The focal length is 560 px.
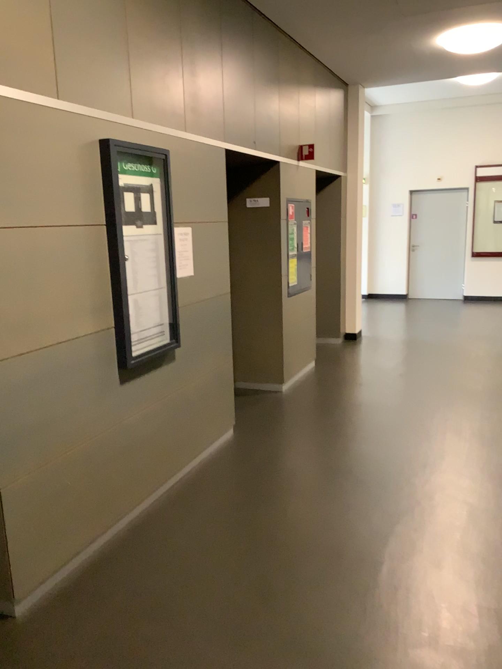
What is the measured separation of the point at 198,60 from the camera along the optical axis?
138 inches

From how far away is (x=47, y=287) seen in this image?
237 cm

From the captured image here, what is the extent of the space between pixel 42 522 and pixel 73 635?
473 mm

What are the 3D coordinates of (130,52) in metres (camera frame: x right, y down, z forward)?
(-0.61, -1.40, 2.84)

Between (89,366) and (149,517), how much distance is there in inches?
38.5

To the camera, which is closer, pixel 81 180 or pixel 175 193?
pixel 81 180

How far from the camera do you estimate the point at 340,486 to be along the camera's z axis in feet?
11.0

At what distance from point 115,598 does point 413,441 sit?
2.35 meters

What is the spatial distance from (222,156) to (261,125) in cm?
84

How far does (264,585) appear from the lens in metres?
2.48

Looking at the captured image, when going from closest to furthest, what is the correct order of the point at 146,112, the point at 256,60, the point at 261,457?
1. the point at 146,112
2. the point at 261,457
3. the point at 256,60

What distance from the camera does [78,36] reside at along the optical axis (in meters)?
2.48

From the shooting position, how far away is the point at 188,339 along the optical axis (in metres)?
3.51

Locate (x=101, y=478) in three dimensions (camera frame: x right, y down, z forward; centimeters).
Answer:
(-74, 75, 278)

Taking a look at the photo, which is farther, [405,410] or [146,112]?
[405,410]

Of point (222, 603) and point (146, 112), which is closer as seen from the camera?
point (222, 603)

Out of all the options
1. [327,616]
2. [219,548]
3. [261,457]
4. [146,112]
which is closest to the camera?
[327,616]

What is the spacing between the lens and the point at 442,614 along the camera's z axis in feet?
7.43

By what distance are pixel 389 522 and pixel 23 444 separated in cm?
188

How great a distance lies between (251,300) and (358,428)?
1.50 metres

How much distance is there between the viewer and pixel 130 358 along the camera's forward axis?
293 cm

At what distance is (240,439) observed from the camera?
4.12m

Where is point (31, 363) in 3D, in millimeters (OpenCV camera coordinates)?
(-906, 150, 2311)
